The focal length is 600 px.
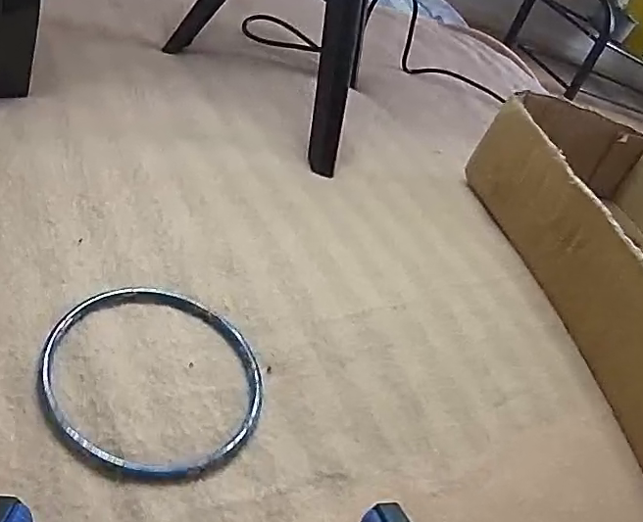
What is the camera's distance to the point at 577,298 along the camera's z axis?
277 mm

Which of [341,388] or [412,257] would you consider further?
[412,257]

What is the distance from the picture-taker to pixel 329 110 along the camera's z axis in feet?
0.998

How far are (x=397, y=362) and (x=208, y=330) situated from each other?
72mm

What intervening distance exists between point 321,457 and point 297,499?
18 mm

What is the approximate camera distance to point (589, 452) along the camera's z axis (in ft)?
0.764

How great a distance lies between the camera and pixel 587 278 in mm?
269

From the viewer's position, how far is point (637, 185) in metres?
0.405

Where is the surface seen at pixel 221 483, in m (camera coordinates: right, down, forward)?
(-0.028, 0.063, 0.163)

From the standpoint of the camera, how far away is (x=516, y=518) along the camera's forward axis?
194 millimetres

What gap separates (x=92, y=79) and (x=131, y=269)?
142mm

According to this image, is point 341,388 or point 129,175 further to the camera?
point 129,175

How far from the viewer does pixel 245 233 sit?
9.64 inches

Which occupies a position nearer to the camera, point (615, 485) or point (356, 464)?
point (356, 464)

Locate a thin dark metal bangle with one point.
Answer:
[154,387]

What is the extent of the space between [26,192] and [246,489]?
144mm

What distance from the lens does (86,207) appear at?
223 mm

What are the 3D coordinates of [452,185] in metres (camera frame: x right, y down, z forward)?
(0.077, -0.045, 0.345)
